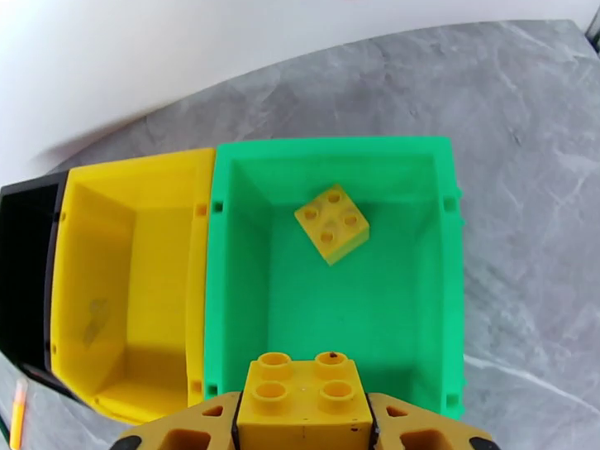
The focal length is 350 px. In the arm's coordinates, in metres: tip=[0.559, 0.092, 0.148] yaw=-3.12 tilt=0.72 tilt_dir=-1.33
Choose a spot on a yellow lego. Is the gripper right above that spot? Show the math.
Yellow lego: at (307, 399)
Where the gripper would land: (311, 408)
Offset right in the picture: about 0.001 m
Offset up in the picture: about 0.005 m
Picture right, in the arm's axes = (cos(yaw), sin(yaw)) = (cos(-3.12), sin(-3.12)) = (-1.000, -0.022)
Picture up, in the arm's axes = (-sin(yaw), cos(yaw)) = (0.022, -1.000)
Move = offset right * picture right + offset up * picture up = 0.001 * (-1.000, -0.022) + 0.005 * (0.022, -1.000) = (-0.001, -0.005) m
Target = tip + move = (0.559, 0.092) + (-0.001, -0.005) = (0.558, 0.087) m
Distance to move = sqrt((-0.001)^2 + (-0.005)^2) = 0.005 m
Lined up (within 0.02 m)? 0.005 < 0.02, so yes
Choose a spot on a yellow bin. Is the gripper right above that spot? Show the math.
Yellow bin: at (129, 263)
Where the gripper would land: (311, 408)
Offset right in the picture: about -0.170 m
Offset up in the picture: about 0.064 m
Picture right, in the arm's axes = (cos(yaw), sin(yaw)) = (cos(-3.12), sin(-3.12)) = (-1.000, -0.022)
Picture up, in the arm's axes = (-sin(yaw), cos(yaw)) = (0.022, -1.000)
Move = offset right * picture right + offset up * picture up = -0.170 * (-1.000, -0.022) + 0.064 * (0.022, -1.000) = (0.171, -0.060) m
Target = tip + move = (0.559, 0.092) + (0.171, -0.060) = (0.730, 0.032) m
Distance to move = sqrt(0.171^2 + (-0.060)^2) = 0.181 m
Lined up (within 0.02 m)? 0.181 >= 0.02, so no
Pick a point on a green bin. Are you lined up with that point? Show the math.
Green bin: at (244, 255)
Where the gripper would land: (311, 408)
Offset right in the picture: about -0.050 m
Offset up in the picture: about 0.059 m
Picture right, in the arm's axes = (cos(yaw), sin(yaw)) = (cos(-3.12), sin(-3.12)) = (-1.000, -0.022)
Picture up, in the arm's axes = (-sin(yaw), cos(yaw)) = (0.022, -1.000)
Move = offset right * picture right + offset up * picture up = -0.050 * (-1.000, -0.022) + 0.059 * (0.022, -1.000) = (0.051, -0.058) m
Target = tip + move = (0.559, 0.092) + (0.051, -0.058) = (0.610, 0.034) m
Distance to move = sqrt(0.051^2 + (-0.058)^2) = 0.077 m
Lined up (within 0.02 m)? 0.077 >= 0.02, so no
